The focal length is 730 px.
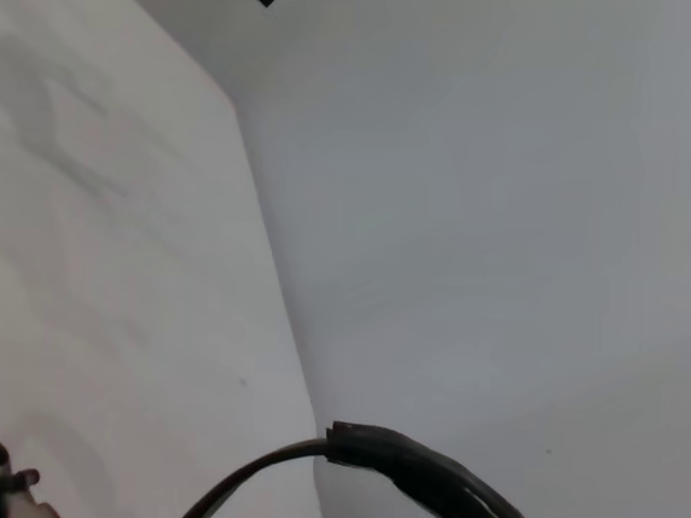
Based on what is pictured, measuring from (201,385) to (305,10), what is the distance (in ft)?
1.63

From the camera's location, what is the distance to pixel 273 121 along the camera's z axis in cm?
74.6

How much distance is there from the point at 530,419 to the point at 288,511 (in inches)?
6.64

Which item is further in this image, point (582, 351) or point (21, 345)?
point (582, 351)

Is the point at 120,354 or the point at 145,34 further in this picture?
the point at 145,34

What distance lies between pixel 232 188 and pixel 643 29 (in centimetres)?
36.4

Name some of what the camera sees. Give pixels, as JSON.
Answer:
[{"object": "handle", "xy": [448, 488]}]

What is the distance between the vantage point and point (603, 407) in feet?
1.53

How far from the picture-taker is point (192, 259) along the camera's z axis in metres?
0.52

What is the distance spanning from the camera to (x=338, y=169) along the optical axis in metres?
0.67

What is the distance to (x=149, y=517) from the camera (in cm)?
33.9

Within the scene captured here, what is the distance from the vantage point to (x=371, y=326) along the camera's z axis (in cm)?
57.9

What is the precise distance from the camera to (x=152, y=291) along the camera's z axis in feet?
1.45

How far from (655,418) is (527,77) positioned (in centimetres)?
29.8

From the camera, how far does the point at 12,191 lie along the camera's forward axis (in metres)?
0.37

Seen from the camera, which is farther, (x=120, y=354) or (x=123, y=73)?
(x=123, y=73)

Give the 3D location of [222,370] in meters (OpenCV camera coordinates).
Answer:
(-0.078, 0.071, 0.471)

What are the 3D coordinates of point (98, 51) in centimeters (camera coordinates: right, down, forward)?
(-18.5, -15.6, 55.6)
